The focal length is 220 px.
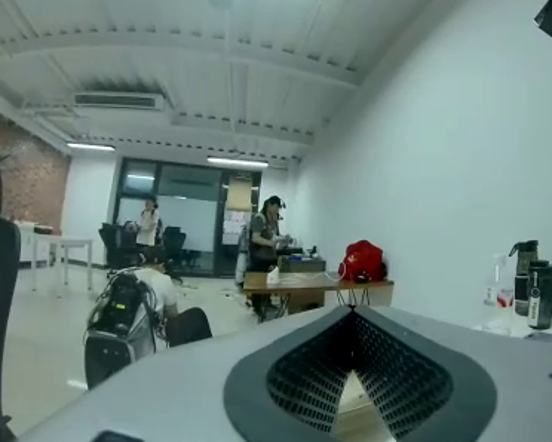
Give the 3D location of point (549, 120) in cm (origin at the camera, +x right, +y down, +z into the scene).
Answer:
(97.3, -36.5, 37.1)

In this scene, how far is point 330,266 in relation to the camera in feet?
8.725

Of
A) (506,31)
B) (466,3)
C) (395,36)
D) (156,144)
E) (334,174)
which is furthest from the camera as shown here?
(156,144)

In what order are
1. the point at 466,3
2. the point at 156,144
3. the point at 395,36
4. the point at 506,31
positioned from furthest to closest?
1. the point at 156,144
2. the point at 395,36
3. the point at 466,3
4. the point at 506,31

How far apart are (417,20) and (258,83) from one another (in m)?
1.988

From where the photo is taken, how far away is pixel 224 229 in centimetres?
451.3

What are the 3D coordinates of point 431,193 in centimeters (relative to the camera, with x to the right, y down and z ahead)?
(87.4, -14.9, 106.5)

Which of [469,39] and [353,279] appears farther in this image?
[353,279]

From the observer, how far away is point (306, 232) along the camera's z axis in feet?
12.667

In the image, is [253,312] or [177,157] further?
[177,157]

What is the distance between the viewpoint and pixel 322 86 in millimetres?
2484

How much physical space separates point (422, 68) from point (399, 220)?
1107 millimetres

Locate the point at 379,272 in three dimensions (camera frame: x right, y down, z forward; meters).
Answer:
(0.713, 0.383, 1.470)

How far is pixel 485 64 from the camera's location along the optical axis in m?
0.619

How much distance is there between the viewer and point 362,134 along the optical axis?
6.504ft

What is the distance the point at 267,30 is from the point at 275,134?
79.84 inches

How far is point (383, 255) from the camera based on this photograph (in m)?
1.537

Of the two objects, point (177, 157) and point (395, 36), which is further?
point (177, 157)

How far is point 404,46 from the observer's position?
1.290 metres

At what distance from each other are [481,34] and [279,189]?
4093 millimetres

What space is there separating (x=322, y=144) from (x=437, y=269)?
2.747 metres

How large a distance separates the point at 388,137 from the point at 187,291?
12.252 feet

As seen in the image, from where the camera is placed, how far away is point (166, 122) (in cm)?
325.1
